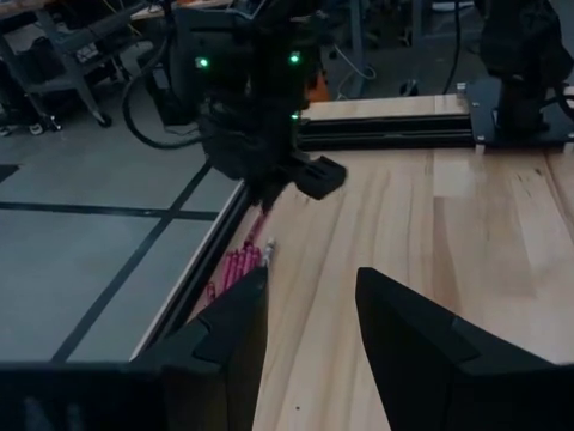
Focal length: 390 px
Tell me by how much the spot at pixel (x=4, y=229) is farther from the camera than the spot at pixel (x=211, y=109). Roughly is fine.
=> 192cm
Can you tell me whether the spot at pixel (x=554, y=296) or the spot at pixel (x=118, y=205) is closer to the camera?
=> The spot at pixel (x=554, y=296)
Between the spot at pixel (x=298, y=328) and the spot at pixel (x=144, y=104), what's closest to the camera?
=> The spot at pixel (x=298, y=328)
